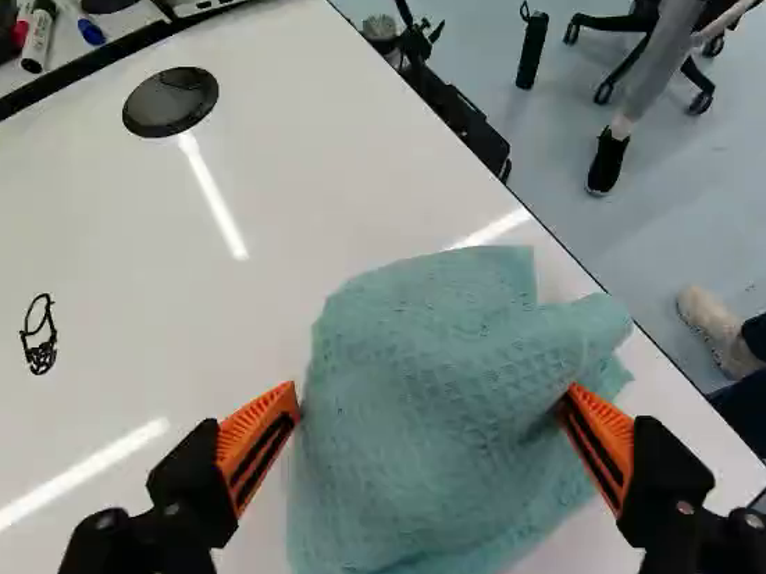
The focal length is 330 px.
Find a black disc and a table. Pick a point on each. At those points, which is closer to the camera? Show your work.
Black disc: at (171, 102), depth ≈ 29.9 cm
Table: at (149, 303), depth ≈ 23.5 cm
Depths: 23.5 < 29.9
Answer: table
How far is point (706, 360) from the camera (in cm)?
98.0
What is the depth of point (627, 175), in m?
1.214
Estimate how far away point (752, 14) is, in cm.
154.7
